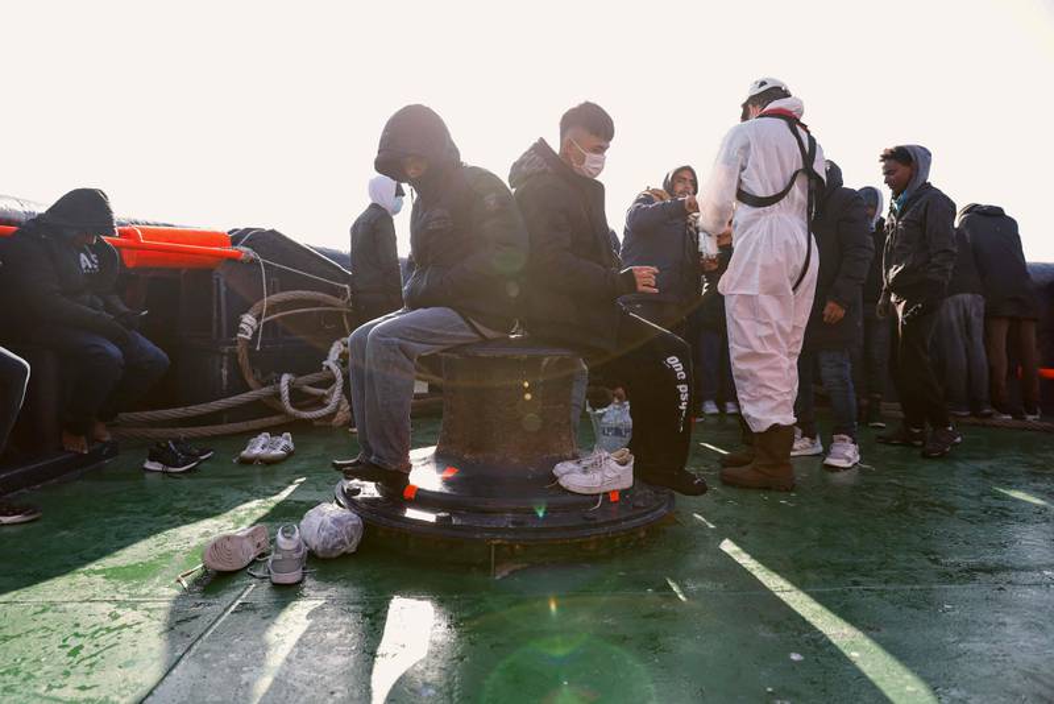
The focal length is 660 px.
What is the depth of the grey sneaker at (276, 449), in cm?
466.4
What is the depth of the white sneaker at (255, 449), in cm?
460.4
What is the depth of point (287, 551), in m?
2.439
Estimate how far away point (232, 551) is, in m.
2.510
